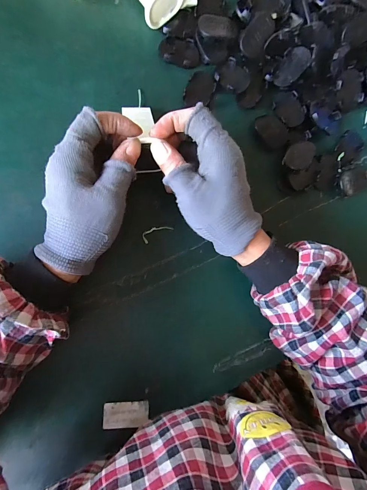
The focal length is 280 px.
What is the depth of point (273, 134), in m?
0.305
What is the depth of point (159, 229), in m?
0.285
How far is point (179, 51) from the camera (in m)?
0.295
